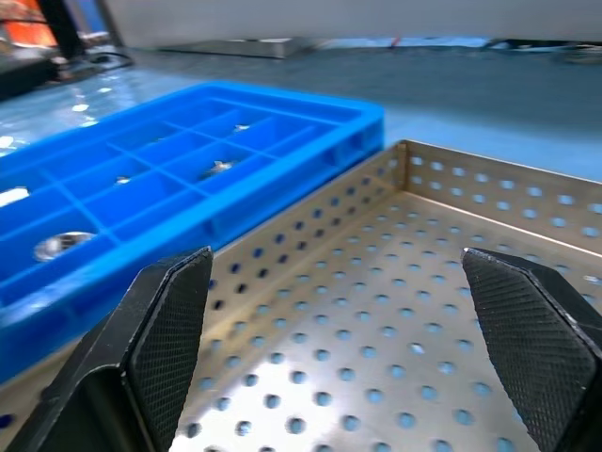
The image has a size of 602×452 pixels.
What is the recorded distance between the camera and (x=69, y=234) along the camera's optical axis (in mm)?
217

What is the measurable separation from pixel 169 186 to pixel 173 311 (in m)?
0.196

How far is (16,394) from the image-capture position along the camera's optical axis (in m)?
0.131

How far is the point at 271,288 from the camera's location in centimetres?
20.6

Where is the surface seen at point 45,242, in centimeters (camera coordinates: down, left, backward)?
(0.9, 14.5, -21.1)

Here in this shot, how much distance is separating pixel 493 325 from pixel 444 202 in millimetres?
170

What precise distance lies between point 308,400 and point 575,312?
0.112 m

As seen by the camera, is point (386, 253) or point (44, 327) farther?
point (386, 253)

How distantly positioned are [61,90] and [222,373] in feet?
2.881

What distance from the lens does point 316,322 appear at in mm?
183

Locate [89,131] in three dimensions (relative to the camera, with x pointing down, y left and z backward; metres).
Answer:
(-0.083, 0.179, -0.315)

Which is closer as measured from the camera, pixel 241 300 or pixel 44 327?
pixel 44 327

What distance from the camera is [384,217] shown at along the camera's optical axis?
24.7 cm

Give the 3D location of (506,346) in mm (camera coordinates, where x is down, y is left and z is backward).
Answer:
(27, -48, -83)

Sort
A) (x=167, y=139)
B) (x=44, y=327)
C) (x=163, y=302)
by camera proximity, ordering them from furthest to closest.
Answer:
(x=167, y=139) > (x=44, y=327) > (x=163, y=302)

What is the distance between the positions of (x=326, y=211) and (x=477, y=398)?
121mm

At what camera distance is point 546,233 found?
0.677 feet

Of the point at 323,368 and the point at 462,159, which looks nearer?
the point at 323,368

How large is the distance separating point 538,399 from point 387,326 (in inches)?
4.20

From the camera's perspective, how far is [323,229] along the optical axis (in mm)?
224

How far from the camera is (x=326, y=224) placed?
226mm

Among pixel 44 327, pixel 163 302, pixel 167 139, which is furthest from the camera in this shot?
pixel 167 139

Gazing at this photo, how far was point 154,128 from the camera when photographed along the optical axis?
0.350 metres
